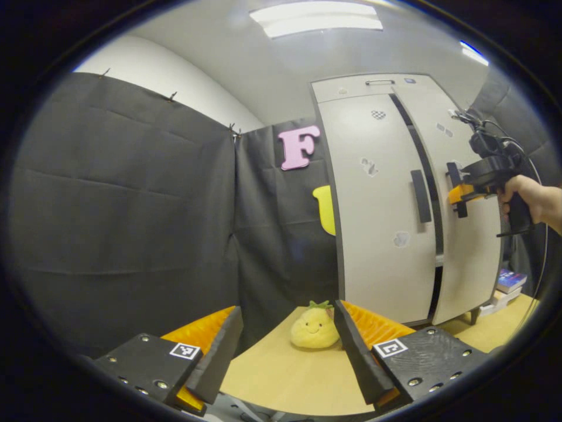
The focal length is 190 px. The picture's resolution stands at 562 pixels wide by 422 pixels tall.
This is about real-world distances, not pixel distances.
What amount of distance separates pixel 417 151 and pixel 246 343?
161.2cm

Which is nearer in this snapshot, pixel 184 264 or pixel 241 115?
pixel 184 264

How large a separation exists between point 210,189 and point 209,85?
1.604 m

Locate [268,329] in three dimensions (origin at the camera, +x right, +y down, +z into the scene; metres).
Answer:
(-0.090, 0.943, 1.068)

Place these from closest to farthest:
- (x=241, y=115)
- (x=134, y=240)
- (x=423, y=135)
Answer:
1. (x=423, y=135)
2. (x=134, y=240)
3. (x=241, y=115)

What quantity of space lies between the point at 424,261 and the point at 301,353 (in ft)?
1.785

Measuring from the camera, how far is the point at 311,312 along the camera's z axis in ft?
2.029

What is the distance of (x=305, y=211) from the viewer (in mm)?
1103

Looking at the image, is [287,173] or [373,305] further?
[287,173]

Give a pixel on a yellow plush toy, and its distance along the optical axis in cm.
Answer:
(312, 329), 54.2 cm

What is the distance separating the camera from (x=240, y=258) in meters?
1.166

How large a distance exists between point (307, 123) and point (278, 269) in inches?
44.84

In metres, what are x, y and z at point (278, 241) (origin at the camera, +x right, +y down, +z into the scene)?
(-0.016, 0.209, 1.125)

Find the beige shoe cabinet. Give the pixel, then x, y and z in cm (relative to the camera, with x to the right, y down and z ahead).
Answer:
[373,206], at (24.7, -1.6, 45.5)

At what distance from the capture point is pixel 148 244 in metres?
0.646

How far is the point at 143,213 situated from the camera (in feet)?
2.138

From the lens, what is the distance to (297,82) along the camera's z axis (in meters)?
1.889

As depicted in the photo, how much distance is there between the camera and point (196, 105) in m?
1.372

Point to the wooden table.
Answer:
(286, 381)

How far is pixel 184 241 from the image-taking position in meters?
0.822
